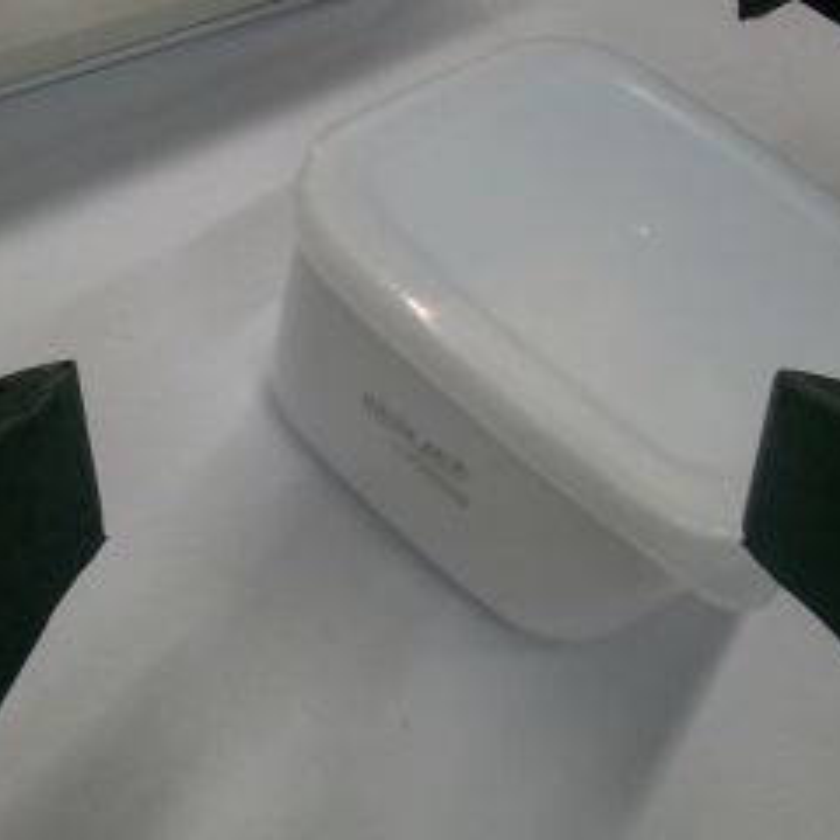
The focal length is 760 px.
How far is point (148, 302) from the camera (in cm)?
19.4
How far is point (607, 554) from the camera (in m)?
0.135
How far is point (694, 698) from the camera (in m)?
0.173
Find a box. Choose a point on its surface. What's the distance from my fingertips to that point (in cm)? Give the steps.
Where the fingertips would meet: at (439, 433), depth ~ 11.2 cm
Box: at (575, 330), depth ~ 13.5 cm
Ahead = object depth - fingertip depth = 13.5 - 11.2 = 2.3 cm
Right of the fingertips ~ 2.6 cm
Down from the fingertips ~ -1.8 cm
Total distance = sqrt(ahead**2 + right**2 + down**2) = sqrt(2.3**2 + 2.6**2 + (-1.8)**2) = 3.9 cm
